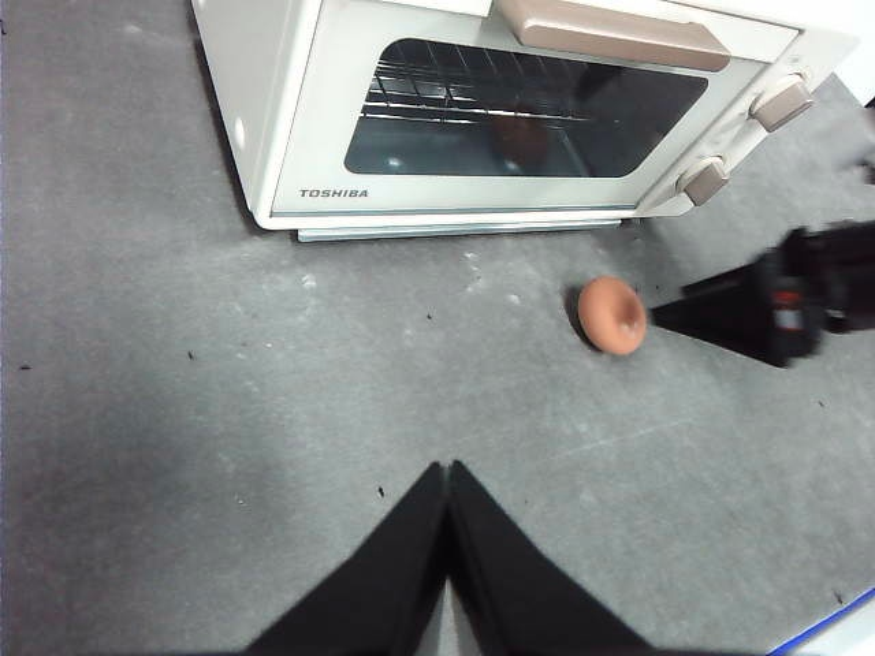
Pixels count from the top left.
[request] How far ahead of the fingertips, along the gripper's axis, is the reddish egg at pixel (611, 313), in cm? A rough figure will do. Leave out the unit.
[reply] 31
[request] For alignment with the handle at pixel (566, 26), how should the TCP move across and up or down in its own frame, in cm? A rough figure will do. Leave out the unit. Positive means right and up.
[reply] (+5, +10)
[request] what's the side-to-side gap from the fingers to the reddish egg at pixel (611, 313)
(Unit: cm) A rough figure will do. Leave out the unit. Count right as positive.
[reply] +12
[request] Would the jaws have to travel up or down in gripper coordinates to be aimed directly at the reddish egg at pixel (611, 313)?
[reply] down
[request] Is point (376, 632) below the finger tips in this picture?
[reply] yes
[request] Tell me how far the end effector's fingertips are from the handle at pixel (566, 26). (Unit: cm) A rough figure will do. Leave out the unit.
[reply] 23
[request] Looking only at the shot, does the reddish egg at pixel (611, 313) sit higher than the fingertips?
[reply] yes
